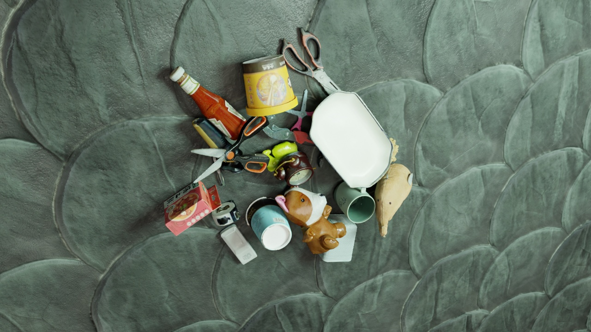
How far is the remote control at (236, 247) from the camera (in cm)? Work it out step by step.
Opposite edges: (225, 227), (250, 260)
Actual size parallel to the image plane ≈ 11.2 cm
Apparent size = √((250 − 225)² + (260 − 227)²) = 41 px
Focal length ≈ 420 px
Distance from the camera = focal length × actual size ÷ apparent size = 420 × 11.2 ÷ 41 = 114.7 cm
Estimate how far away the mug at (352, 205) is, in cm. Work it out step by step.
Opposite edges: (340, 183), (369, 218)
Actual size parallel to the image plane ≈ 12.5 cm
Apparent size = √((369 − 340)² + (218 − 183)²) = 45 px
Distance from the camera = focal length × actual size ÷ apparent size = 420 × 12.5 ÷ 45 = 116.7 cm
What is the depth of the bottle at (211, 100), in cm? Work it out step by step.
Opposite edges: (173, 70), (240, 132)
Actual size parallel to the image plane ≈ 20.4 cm
Apparent size = √((240 − 173)² + (132 − 70)²) = 91 px
Distance from the camera = focal length × actual size ÷ apparent size = 420 × 20.4 ÷ 91 = 94.2 cm
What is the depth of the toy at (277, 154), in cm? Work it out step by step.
Opposite edges: (267, 164), (297, 150)
Actual size parallel to the image plane ≈ 8.4 cm
Apparent size = √((297 − 267)² + (164 − 150)²) = 33 px
Distance from the camera = focal length × actual size ÷ apparent size = 420 × 8.4 ÷ 33 = 106.9 cm
